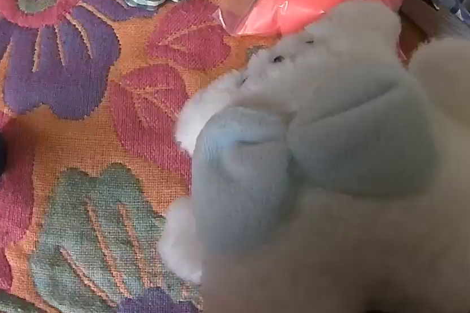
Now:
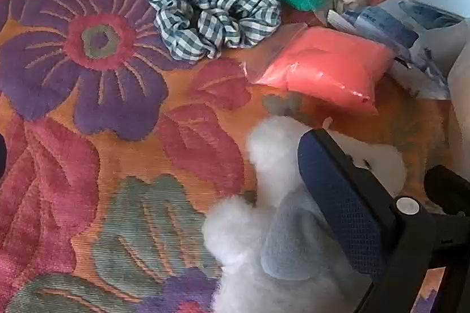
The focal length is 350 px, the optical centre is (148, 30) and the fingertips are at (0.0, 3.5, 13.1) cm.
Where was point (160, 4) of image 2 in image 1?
out of view
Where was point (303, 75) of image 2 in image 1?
[299, 15]
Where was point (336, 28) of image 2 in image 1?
out of view
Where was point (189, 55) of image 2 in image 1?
out of view
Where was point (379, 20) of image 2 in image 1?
out of view
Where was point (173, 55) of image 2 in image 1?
[127, 1]
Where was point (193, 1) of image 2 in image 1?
out of view
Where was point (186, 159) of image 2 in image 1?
[143, 143]
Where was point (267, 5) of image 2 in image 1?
out of view
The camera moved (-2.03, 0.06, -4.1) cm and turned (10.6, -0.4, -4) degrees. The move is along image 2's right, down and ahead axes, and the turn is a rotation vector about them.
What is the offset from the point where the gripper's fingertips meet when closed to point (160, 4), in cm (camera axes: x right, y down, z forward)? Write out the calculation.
Match in image 1: out of view, so can't triangulate
Estimated depth: about 19.4 cm
Right of the camera = (x - centre x) * depth / focal length = (160 - 148) * 19.4 / 350 = 0.7 cm
Down from the camera = (y - centre y) * depth / focal length = (4 - 30) * 19.4 / 350 = -1.4 cm
From the fingertips = (right, down, depth) - fingertips = (0.7, -1.4, 19.4) - (0.0, 3.5, 13.1) = (0.7, -4.9, 6.3) cm
Between the fingers? no
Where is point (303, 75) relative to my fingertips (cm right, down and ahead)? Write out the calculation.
Match in image 1: (299, 15)
Lens distortion: too large to triangulate
Estimated depth: about 15.3 cm
Right of the camera: about 7.3 cm
Down from the camera: about 2.1 cm
From the fingertips = (right, down, depth) - fingertips = (7.3, 2.1, 15.3) - (0.0, 3.5, 13.1) = (7.3, -1.4, 2.2) cm
Between the fingers? no
